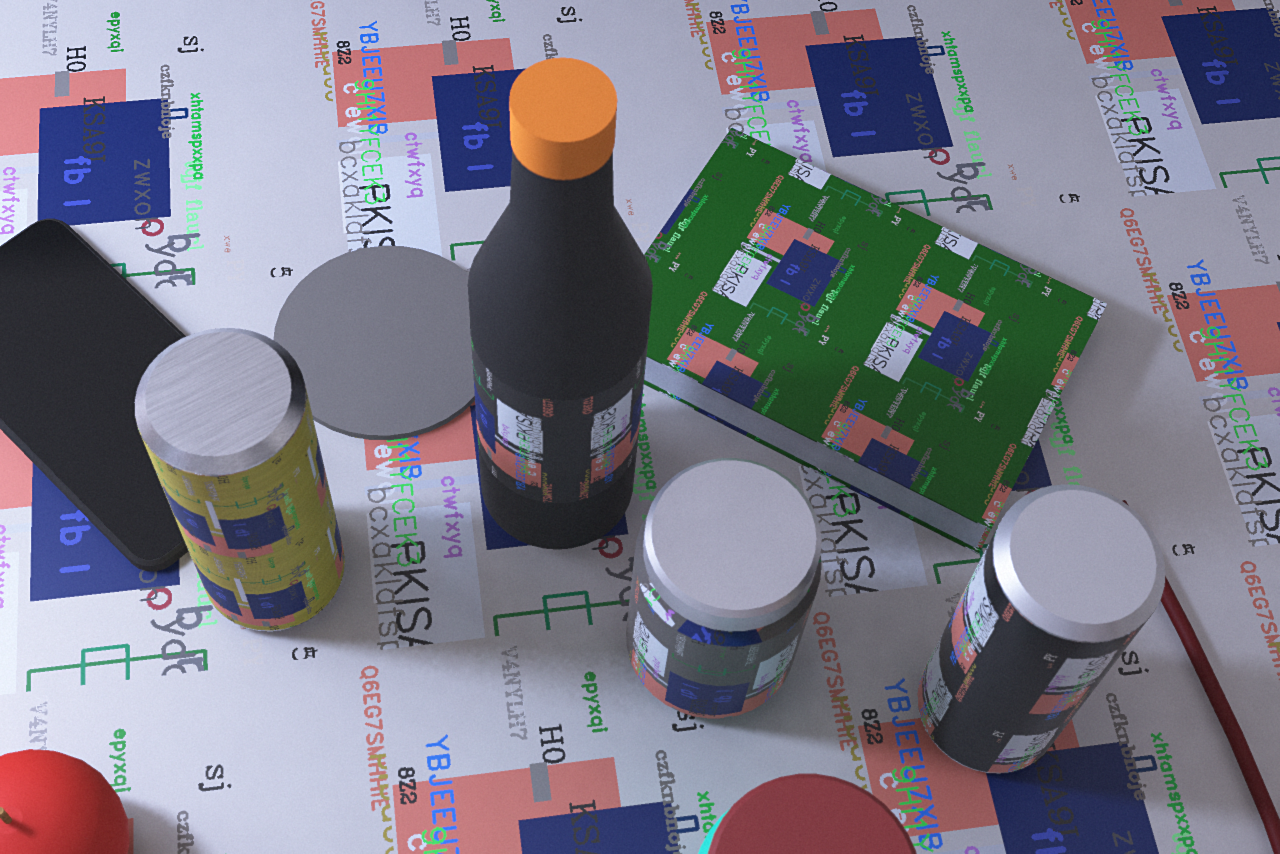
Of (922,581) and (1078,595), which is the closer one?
(1078,595)

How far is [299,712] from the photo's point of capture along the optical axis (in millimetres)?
641

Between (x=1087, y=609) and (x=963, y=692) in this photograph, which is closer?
(x=1087, y=609)

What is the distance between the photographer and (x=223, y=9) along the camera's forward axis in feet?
2.625

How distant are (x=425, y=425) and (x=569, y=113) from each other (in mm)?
235

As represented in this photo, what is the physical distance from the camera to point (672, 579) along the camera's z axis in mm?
569

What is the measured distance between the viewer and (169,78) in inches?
30.68

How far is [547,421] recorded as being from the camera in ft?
1.934

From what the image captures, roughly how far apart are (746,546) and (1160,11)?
40.2cm

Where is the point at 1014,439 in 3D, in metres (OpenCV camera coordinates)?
(0.146, 0.005, 0.685)

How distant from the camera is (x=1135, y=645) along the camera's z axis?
670 millimetres

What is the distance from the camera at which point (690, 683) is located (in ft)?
2.017

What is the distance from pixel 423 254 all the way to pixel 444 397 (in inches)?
2.74

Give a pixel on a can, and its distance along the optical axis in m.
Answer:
[1039,626], 0.530 m

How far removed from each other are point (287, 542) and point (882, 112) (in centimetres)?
34.9

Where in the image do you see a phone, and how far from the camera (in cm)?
[84, 385], 69.3 cm

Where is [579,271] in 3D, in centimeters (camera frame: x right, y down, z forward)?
(-1.8, -4.7, 53.4)

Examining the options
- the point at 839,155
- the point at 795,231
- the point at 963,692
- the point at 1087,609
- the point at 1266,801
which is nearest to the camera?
the point at 1087,609

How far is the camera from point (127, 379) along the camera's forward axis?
69.5 cm
